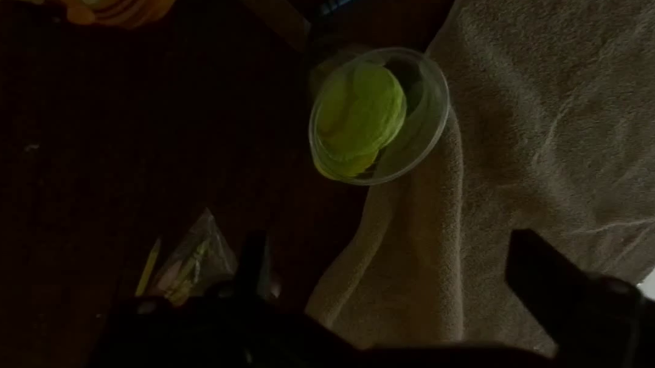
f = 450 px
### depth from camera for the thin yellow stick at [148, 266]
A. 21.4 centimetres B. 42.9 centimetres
B.

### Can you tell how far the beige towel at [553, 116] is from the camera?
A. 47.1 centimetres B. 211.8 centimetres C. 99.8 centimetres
A.

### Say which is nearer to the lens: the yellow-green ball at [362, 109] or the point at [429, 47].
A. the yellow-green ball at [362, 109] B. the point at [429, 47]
A.

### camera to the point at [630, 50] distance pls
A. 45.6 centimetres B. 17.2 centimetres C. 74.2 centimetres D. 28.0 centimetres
A.

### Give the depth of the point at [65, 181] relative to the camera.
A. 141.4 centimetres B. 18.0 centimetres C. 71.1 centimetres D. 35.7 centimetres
D.

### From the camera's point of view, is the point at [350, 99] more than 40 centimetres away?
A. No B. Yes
A.

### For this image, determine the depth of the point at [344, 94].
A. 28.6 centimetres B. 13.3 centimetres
A.

